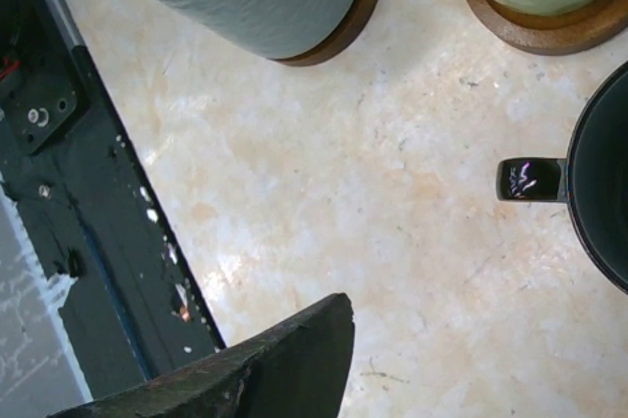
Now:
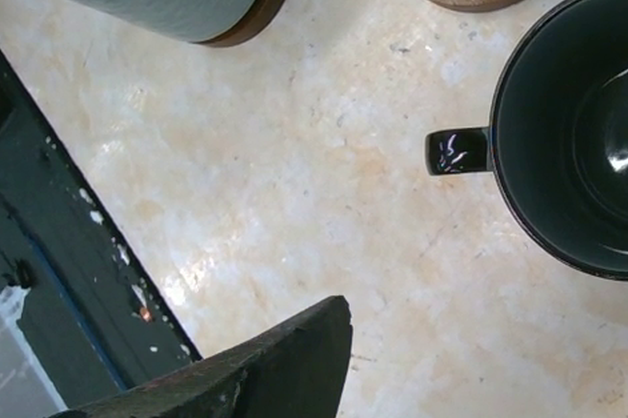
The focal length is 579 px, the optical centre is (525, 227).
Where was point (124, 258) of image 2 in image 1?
[172, 258]
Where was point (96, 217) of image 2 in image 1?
[152, 215]
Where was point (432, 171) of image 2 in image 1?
[502, 195]
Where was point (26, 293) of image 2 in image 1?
[72, 282]
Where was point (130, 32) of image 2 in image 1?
[212, 45]
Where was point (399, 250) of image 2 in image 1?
[445, 275]
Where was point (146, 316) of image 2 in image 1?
[184, 315]
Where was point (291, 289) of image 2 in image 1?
hidden
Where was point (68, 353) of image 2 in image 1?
[103, 345]
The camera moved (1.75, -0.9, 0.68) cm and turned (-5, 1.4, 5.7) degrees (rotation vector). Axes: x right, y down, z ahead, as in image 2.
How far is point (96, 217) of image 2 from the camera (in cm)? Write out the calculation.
Match in image 1: (152, 215)
Lens distortion: too large to triangulate
Estimated depth ≈ 37.6 cm
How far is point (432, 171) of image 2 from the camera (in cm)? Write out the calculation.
Match in image 1: (502, 195)
Lens distortion: small
Corrected for the turn = (502, 195) rotated by (5, -1.4, -5.7) degrees = (482, 147)
Parallax in x = 482 − 432 = 50 px
Pixels from centre = 482 − 525 = -43 px
Depth = (focal length × move right − pixels from centre × move ahead) / parallax = (579 × 1.75 − (-43) × 0.68) / 50 = (1013.25 − (-29.24)) / 50 = 1042.49 / 50 = 20.8 cm
